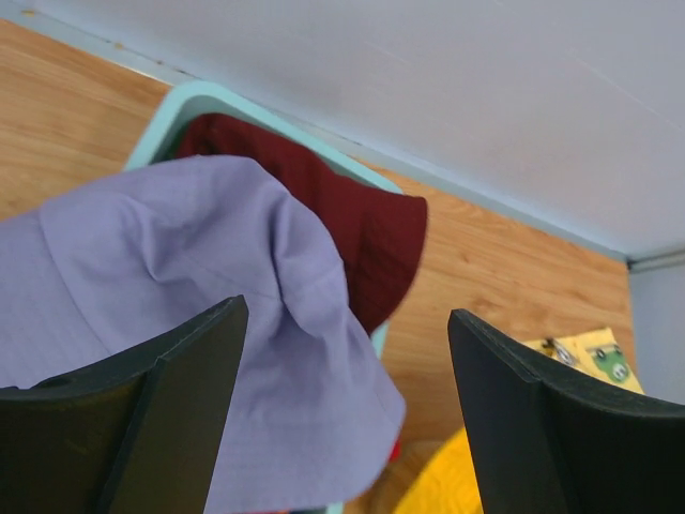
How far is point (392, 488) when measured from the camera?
0.436 m

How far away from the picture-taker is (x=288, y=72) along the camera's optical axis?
1.500ft

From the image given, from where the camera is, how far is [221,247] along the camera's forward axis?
9.42 inches

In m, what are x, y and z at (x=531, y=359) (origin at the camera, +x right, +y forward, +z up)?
(0.042, 0.096, -0.023)

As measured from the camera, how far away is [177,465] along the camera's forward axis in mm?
93

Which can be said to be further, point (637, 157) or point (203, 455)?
point (637, 157)

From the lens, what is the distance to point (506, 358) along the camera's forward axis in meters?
0.097

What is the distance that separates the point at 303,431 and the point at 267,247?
110 millimetres

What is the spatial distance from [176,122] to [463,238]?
0.423 meters

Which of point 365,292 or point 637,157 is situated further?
point 637,157

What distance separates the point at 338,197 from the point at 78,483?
0.895 feet

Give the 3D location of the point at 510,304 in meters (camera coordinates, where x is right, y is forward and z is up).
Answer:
(0.236, 0.613, -0.064)

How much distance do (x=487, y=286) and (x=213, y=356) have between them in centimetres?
53.9

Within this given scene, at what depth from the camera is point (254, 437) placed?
24.4 cm

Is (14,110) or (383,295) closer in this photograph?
(383,295)

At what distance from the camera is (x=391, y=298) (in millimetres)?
330

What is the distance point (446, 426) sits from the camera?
0.512 m

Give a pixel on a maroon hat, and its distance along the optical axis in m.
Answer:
[364, 237], 0.329 m
